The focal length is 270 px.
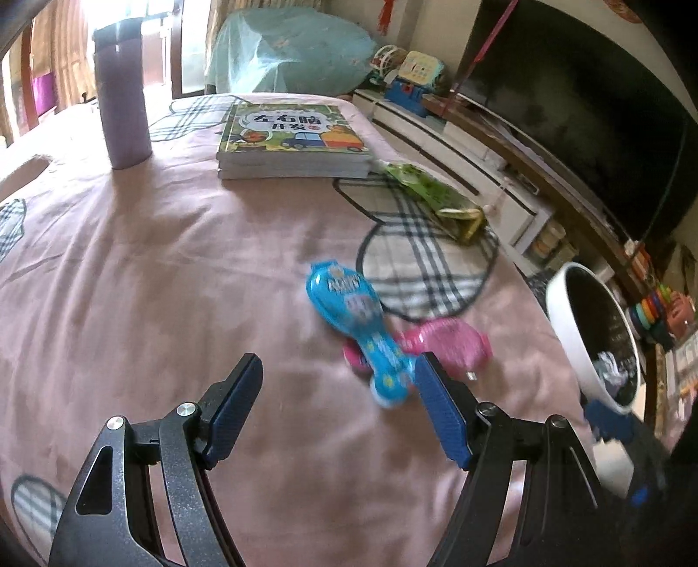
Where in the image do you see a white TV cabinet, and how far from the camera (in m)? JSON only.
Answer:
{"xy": [458, 144], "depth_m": 0.967}

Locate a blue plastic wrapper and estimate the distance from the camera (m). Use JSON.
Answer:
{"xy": [356, 323], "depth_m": 0.155}

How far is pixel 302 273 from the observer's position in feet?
0.611

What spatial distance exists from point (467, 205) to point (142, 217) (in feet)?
0.980

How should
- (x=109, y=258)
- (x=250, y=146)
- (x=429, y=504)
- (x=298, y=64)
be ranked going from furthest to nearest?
(x=298, y=64), (x=250, y=146), (x=109, y=258), (x=429, y=504)

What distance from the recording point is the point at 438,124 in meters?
1.046

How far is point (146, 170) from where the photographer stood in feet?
0.749

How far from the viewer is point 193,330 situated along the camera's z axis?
0.147 meters

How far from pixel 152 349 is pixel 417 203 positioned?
0.264m

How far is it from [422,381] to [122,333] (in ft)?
0.581

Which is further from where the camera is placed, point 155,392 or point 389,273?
point 389,273

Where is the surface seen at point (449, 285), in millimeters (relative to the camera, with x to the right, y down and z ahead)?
(93, -2, 207)

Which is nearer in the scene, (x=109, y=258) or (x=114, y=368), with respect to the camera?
(x=114, y=368)

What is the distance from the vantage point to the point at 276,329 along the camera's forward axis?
6.25 inches

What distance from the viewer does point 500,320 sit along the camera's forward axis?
19.4 centimetres

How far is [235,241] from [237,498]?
0.172 metres

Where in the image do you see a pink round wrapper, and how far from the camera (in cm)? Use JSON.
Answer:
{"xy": [445, 343], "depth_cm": 16.2}

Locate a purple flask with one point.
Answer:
(124, 96)

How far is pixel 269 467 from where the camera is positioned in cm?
11.2

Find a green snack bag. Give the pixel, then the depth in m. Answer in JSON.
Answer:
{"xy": [436, 199], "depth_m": 0.241}

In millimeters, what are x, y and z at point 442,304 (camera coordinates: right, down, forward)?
(81, 13, 195)

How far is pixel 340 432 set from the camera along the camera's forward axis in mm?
130
